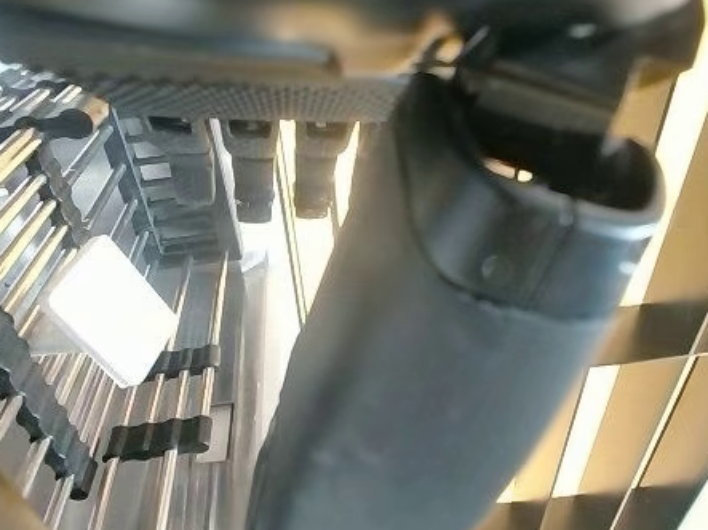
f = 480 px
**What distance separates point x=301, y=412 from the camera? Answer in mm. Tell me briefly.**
It's 78 mm away.

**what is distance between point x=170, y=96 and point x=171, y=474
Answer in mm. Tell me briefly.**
Around 255 mm.

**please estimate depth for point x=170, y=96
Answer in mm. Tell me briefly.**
Estimated at 70 mm.

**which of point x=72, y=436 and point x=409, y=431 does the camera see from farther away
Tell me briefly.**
That's point x=72, y=436.

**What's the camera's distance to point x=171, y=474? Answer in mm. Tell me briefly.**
Close to 267 mm.

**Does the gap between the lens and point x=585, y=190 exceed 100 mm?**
No.

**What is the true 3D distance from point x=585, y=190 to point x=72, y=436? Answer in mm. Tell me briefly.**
About 273 mm.

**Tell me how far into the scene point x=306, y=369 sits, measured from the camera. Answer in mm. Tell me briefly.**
Roughly 76 mm from the viewpoint.

